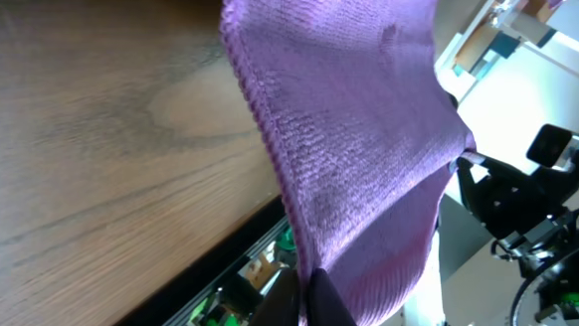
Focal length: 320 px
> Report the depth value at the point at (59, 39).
7.7 cm
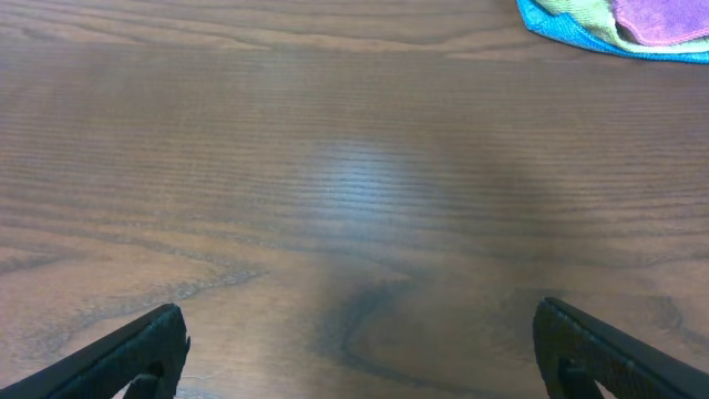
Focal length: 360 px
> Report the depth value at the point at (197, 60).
27.8 cm
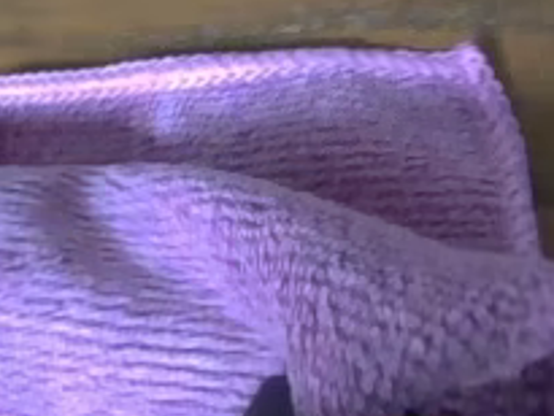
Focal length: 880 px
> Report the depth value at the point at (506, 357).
9.5 cm
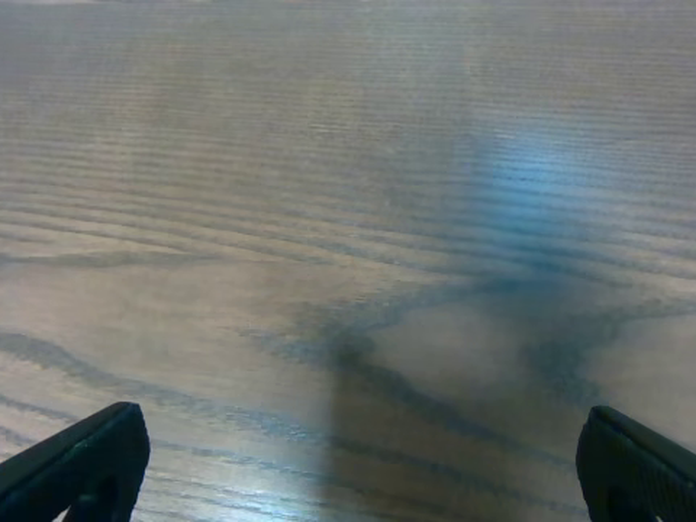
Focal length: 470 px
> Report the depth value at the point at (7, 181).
27.6 cm
